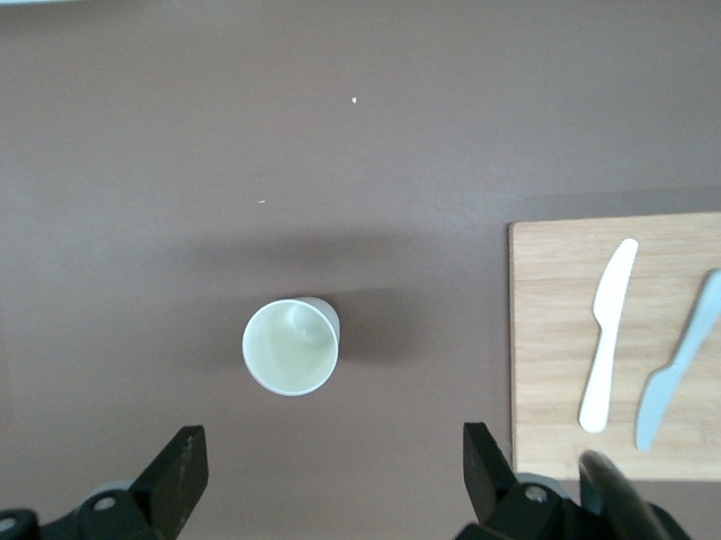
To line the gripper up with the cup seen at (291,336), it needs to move 5.5 centimeters to the left.
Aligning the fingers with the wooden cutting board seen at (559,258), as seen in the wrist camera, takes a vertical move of 4.6 centimeters up.
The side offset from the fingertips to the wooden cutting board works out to 18.4 centimeters to the right.
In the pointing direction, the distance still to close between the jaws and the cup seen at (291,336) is 24.5 centimeters.
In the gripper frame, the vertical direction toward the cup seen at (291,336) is down.
